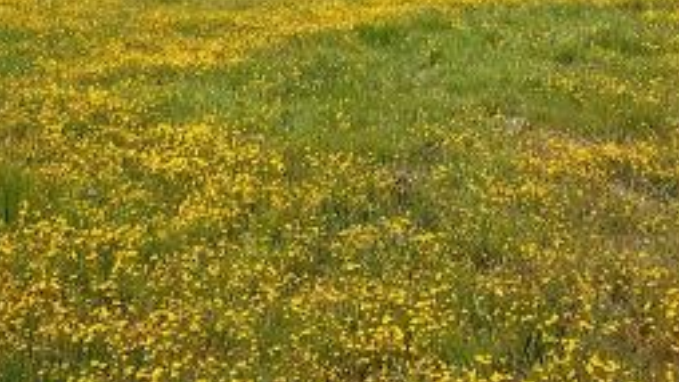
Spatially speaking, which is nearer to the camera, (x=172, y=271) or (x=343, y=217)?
(x=172, y=271)

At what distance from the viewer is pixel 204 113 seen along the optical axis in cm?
1567

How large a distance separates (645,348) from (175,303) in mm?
4136

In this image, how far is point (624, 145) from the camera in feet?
47.8

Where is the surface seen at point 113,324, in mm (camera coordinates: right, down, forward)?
(-1913, 1127, 8692)

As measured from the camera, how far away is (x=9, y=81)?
18.1m

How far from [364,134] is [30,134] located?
4.84m

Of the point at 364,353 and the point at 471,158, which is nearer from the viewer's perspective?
the point at 364,353

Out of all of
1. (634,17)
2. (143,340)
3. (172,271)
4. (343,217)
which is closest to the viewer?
(143,340)

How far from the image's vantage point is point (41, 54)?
808 inches

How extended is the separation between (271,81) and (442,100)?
320 cm

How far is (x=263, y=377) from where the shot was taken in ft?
25.7

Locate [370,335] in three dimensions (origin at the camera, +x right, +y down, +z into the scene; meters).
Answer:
(0.26, 1.23, 8.82)

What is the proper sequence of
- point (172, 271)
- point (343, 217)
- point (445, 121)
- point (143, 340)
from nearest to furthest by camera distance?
point (143, 340) → point (172, 271) → point (343, 217) → point (445, 121)

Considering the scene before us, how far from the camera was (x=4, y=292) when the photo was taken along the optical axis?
9290mm

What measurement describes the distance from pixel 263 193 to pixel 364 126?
134 inches

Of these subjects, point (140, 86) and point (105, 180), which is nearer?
point (105, 180)

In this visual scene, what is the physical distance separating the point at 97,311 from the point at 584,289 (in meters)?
4.48

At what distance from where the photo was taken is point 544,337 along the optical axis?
8715 mm

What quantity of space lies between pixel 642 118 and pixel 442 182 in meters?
4.62

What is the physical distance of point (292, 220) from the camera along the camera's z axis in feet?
38.1

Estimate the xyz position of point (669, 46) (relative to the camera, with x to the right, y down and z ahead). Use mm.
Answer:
(6741, -2957, 20923)

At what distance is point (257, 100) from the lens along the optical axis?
16697 mm
